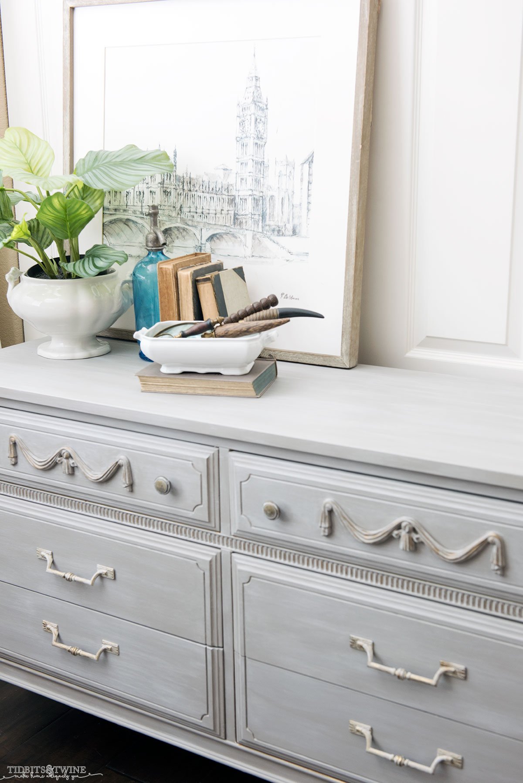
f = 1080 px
> Need the white ironstone dish at pixel (202, 351)'s length. [centimeters] Answer in a sentence.
I'd guess 22 cm.
> Need the blue glass seltzer bottle's length. [centimeters] Answer in a sentence.
I'd guess 29 cm.
> Need the closed book under dish at pixel (212, 380)'s length. [centimeters] Answer in a sentence.
I'd guess 23 cm.
> Compute the depth of the white ironstone dish at pixel (202, 351) in camera coordinates. [centimeters] Tell me briefly.
Estimated at 178 cm.
